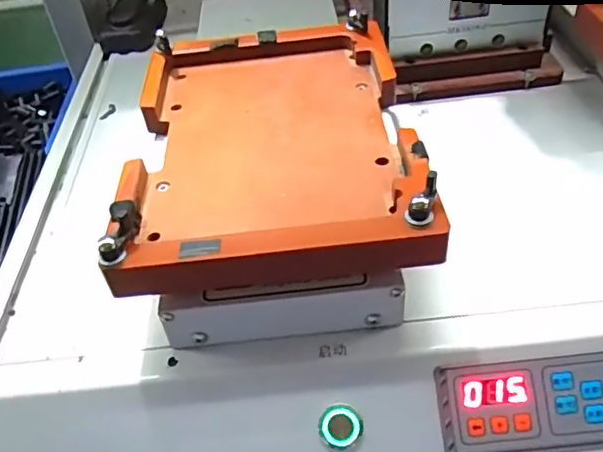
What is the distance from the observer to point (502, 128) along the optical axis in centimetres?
41.9

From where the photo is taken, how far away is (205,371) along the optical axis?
301 millimetres

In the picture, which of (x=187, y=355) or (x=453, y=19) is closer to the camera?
(x=187, y=355)

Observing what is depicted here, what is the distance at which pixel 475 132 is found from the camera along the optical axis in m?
0.418

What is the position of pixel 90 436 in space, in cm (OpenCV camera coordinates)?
(-10.4, 10.4, 28.6)

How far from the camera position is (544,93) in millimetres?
439

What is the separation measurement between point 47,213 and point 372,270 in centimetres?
23.9

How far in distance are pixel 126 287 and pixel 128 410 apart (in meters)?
0.065

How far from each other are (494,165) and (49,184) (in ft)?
1.021

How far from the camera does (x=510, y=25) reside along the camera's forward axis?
441 mm

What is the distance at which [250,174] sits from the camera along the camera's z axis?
316mm

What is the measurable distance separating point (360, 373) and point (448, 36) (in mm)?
273

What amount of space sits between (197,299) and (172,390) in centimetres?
5.0

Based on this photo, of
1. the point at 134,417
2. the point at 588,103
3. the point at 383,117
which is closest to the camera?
the point at 134,417

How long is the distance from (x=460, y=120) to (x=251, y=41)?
0.528 ft

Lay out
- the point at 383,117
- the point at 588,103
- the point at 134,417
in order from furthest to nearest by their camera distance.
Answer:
the point at 588,103 → the point at 383,117 → the point at 134,417

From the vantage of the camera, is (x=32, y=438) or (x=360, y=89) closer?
(x=32, y=438)

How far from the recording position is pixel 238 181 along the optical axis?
0.312 metres

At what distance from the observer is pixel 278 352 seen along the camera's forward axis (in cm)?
30.5

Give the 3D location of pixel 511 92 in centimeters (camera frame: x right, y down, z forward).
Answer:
(16.0, -10.2, 44.7)

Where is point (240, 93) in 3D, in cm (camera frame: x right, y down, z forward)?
(-4.0, -8.7, 38.4)

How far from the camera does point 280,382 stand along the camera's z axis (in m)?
0.305

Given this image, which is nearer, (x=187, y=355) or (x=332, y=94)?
(x=187, y=355)
